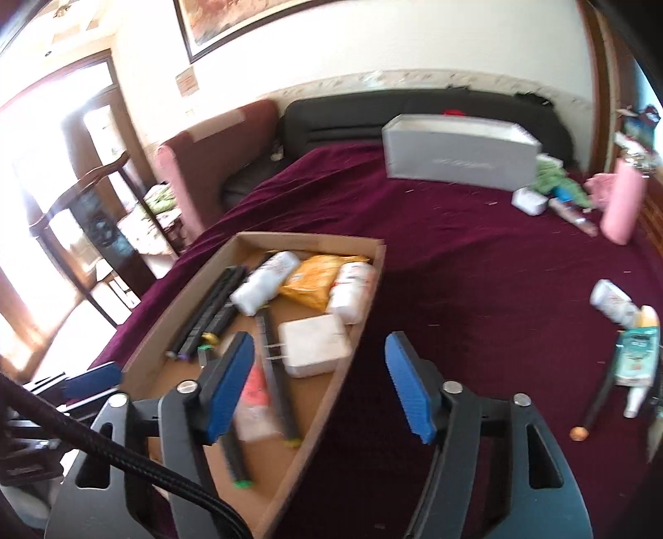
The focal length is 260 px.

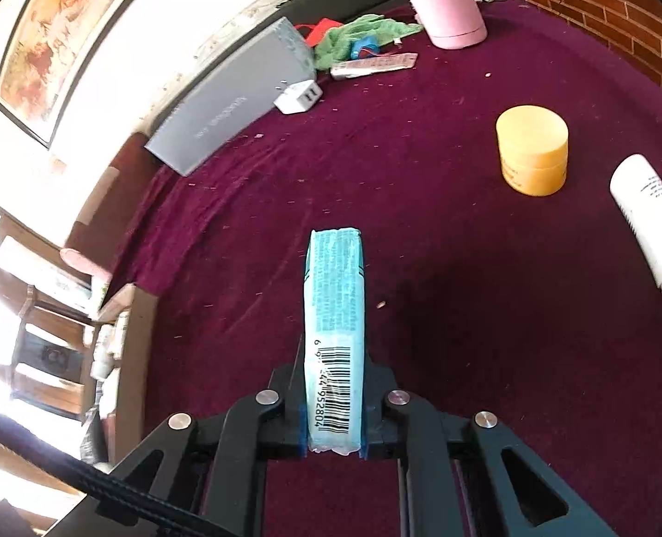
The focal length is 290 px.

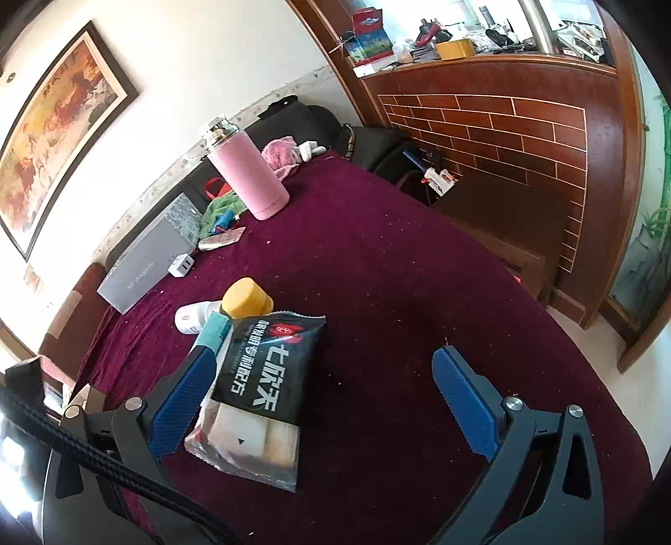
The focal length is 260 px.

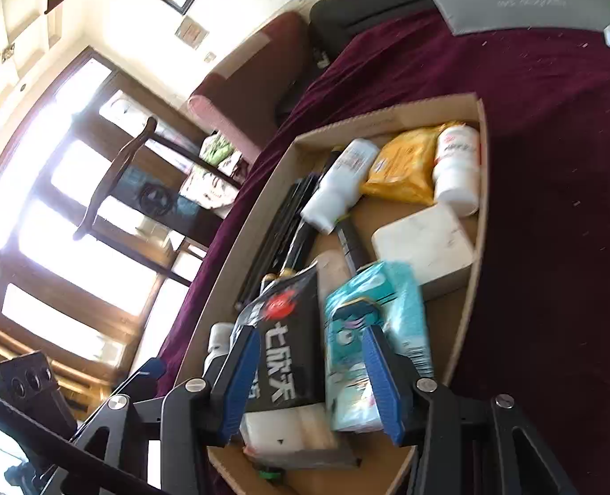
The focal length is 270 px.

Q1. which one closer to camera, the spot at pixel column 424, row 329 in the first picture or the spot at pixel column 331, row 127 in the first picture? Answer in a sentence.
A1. Measured from the camera, the closer of the spot at pixel column 424, row 329 in the first picture and the spot at pixel column 331, row 127 in the first picture is the spot at pixel column 424, row 329 in the first picture.

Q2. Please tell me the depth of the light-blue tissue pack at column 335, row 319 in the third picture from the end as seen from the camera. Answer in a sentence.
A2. The estimated depth of the light-blue tissue pack at column 335, row 319 in the third picture from the end from the camera is 8.3 cm.

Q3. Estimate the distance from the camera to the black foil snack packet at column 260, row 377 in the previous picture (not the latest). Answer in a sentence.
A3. As far as I can tell, the black foil snack packet at column 260, row 377 in the previous picture (not the latest) is 14.9 cm from the camera.

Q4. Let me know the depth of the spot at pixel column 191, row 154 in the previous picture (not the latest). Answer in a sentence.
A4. From the lens, the spot at pixel column 191, row 154 in the previous picture (not the latest) is about 139.1 cm away.

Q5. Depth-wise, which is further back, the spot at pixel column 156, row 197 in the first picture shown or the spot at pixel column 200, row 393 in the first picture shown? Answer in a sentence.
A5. Seen from the camera, of the spot at pixel column 156, row 197 in the first picture shown and the spot at pixel column 200, row 393 in the first picture shown the further one is the spot at pixel column 156, row 197 in the first picture shown.

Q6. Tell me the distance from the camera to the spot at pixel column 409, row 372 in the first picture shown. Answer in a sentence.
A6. Seen from the camera, the spot at pixel column 409, row 372 in the first picture shown lies at a depth of 8.5 cm.

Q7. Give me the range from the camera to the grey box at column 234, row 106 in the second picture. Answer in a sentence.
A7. The depth of the grey box at column 234, row 106 in the second picture is 34.3 cm.

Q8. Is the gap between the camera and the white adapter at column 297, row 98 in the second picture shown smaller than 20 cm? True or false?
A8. False.

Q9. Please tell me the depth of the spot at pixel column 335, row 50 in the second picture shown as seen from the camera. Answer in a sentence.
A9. The depth of the spot at pixel column 335, row 50 in the second picture shown is 33.1 cm.

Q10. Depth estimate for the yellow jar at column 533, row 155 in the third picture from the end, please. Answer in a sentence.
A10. The photo places the yellow jar at column 533, row 155 in the third picture from the end at a depth of 9.8 cm.

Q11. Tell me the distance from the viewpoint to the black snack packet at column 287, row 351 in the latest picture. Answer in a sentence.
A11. The camera is separated from the black snack packet at column 287, row 351 in the latest picture by 14.0 cm.

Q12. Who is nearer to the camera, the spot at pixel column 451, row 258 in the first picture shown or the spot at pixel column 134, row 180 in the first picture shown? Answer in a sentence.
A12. Checking the spot at pixel column 451, row 258 in the first picture shown against the spot at pixel column 134, row 180 in the first picture shown, the one with less depth is the spot at pixel column 451, row 258 in the first picture shown.

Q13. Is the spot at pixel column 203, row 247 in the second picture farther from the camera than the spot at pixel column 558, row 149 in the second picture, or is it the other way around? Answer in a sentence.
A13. For the spot at pixel column 203, row 247 in the second picture versus the spot at pixel column 558, row 149 in the second picture, the deeper object is the spot at pixel column 203, row 247 in the second picture.

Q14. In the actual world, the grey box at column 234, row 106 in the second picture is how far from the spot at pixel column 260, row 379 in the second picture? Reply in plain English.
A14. Straight-line distance, the grey box at column 234, row 106 in the second picture to the spot at pixel column 260, row 379 in the second picture: 36.2 cm.

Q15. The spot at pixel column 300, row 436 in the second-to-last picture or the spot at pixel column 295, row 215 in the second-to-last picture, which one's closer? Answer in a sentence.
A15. Between the spot at pixel column 295, row 215 in the second-to-last picture and the spot at pixel column 300, row 436 in the second-to-last picture, the one that comes first in depth is the spot at pixel column 300, row 436 in the second-to-last picture.

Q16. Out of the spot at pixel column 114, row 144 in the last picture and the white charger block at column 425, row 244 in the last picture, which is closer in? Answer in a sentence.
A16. Between the spot at pixel column 114, row 144 in the last picture and the white charger block at column 425, row 244 in the last picture, the lens is nearest to the white charger block at column 425, row 244 in the last picture.

